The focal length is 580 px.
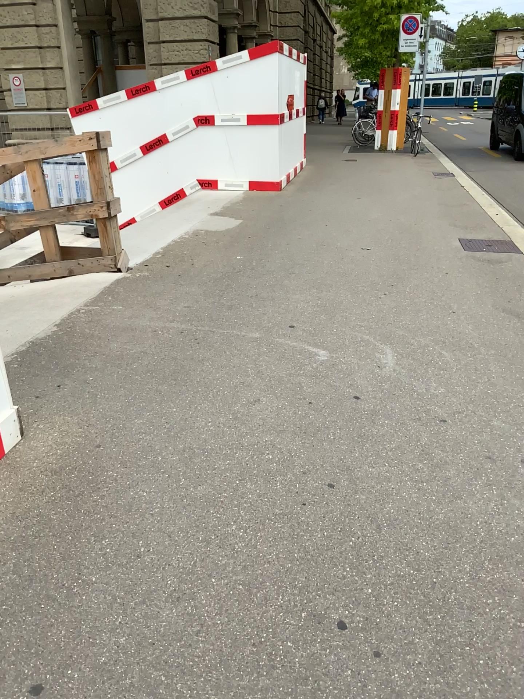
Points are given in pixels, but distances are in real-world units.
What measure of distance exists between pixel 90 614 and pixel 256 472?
0.84m

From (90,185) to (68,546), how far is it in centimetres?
344

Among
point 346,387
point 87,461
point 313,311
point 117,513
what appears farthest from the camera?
point 313,311

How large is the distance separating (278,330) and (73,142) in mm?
2368

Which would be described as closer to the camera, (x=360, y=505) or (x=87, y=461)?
(x=360, y=505)

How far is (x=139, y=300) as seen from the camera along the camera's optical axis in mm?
4180

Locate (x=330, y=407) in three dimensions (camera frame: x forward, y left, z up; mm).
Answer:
(2787, -323, -285)

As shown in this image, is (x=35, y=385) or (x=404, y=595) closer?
(x=404, y=595)

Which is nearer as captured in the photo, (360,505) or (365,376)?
(360,505)

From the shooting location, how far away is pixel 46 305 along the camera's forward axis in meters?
4.05

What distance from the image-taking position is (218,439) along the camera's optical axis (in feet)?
8.32

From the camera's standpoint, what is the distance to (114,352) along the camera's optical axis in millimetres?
3352

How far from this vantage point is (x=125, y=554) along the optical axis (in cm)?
190

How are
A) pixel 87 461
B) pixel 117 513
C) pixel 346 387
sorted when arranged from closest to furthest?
pixel 117 513, pixel 87 461, pixel 346 387

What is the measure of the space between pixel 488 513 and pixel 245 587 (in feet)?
3.08

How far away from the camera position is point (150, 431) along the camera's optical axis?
2.59 meters

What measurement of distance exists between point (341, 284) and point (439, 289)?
2.44 feet

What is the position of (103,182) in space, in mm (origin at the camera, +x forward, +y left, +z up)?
(4707, 1294, 1335)

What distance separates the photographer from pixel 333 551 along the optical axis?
1.91 m

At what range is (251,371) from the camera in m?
3.13

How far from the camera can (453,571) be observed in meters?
1.84

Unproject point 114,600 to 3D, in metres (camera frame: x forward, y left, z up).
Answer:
(1.72, 0.44, -0.75)

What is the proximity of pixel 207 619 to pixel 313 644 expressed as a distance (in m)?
0.31
